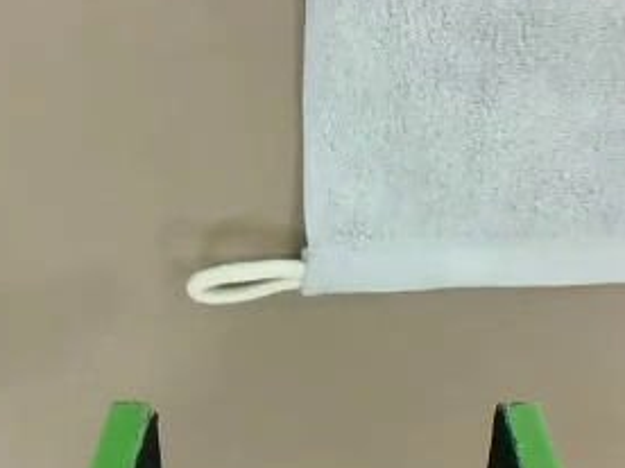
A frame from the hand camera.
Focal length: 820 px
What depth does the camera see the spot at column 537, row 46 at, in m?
0.242m
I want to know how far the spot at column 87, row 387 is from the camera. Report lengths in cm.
28.0cm
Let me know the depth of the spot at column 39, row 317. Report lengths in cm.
26.8cm
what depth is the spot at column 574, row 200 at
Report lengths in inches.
10.3in
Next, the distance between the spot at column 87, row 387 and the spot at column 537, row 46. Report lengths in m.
0.190m
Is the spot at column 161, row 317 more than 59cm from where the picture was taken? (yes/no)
No
